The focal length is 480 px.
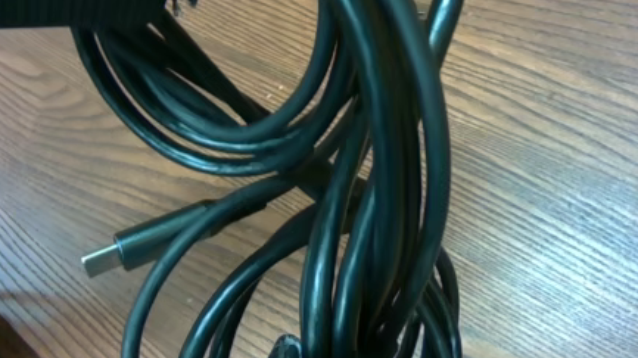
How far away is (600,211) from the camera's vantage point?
24.7cm

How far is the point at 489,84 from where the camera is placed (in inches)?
11.48

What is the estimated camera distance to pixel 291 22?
365 millimetres

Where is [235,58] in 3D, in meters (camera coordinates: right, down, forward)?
(-0.064, -0.093, 0.376)

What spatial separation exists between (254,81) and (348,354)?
303mm

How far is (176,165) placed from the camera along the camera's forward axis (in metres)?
0.366

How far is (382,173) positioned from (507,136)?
0.224 meters

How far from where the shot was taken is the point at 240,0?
1.287 feet

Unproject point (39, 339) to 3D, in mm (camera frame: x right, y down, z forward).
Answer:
(-210, 121, 365)

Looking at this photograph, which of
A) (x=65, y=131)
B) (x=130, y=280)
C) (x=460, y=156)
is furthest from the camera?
(x=65, y=131)

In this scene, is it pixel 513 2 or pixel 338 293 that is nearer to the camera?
pixel 338 293

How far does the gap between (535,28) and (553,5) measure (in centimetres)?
1.9

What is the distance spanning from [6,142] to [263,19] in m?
0.268

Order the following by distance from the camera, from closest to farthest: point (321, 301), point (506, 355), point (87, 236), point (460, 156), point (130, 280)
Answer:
point (321, 301) < point (506, 355) < point (460, 156) < point (130, 280) < point (87, 236)

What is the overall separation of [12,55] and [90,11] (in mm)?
482

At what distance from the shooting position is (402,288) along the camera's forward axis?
9.0 cm

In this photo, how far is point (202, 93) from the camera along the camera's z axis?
0.373 feet

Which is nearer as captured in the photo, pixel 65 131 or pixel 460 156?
pixel 460 156

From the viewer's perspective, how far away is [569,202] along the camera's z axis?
10.01 inches

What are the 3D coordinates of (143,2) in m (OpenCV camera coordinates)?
(-0.033, -0.033, 0.092)

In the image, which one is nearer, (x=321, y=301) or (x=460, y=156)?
(x=321, y=301)

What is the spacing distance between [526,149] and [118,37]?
0.236 metres

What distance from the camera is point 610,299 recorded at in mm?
233
